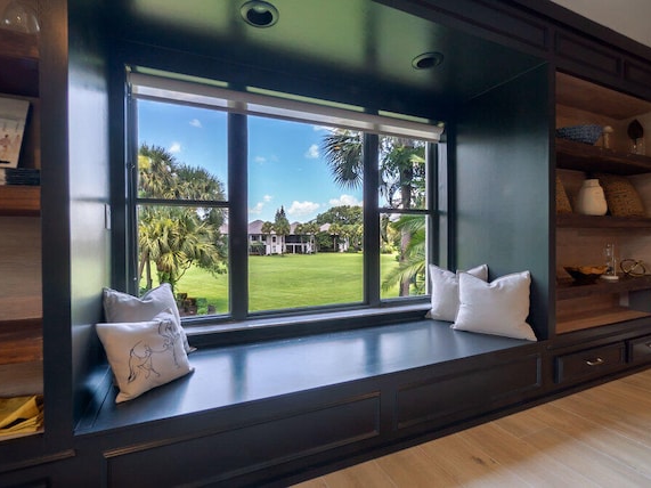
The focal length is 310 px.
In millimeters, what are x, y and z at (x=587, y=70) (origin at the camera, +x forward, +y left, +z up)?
(2221, -1839, 1222)

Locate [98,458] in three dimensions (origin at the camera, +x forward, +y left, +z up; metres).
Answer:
(1.05, 0.79, -0.75)

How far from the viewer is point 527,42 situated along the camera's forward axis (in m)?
1.94

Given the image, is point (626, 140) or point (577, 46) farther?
point (626, 140)

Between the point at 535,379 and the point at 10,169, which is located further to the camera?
the point at 535,379

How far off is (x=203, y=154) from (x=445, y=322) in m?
2.16

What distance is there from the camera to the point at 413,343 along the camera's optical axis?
6.41ft

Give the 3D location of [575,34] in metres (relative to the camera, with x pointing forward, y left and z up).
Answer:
(2.14, -1.69, 1.42)

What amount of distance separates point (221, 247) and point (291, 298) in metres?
0.63

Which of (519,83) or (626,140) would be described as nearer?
(519,83)

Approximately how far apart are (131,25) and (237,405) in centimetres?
195

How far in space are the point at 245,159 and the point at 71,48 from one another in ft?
3.66

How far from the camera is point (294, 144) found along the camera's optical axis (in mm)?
2322

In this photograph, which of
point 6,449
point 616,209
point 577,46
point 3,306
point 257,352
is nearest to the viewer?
point 6,449

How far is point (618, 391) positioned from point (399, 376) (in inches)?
71.7

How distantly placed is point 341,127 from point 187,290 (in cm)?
158

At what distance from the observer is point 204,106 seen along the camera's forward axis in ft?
6.10

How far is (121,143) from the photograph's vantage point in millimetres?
1723

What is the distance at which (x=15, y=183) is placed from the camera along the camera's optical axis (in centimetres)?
98

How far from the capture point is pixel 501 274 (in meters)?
2.34

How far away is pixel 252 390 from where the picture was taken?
1.34 m

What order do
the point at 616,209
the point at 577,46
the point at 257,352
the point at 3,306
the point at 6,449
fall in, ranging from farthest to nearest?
the point at 616,209
the point at 577,46
the point at 257,352
the point at 3,306
the point at 6,449

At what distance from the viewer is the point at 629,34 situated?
100 inches
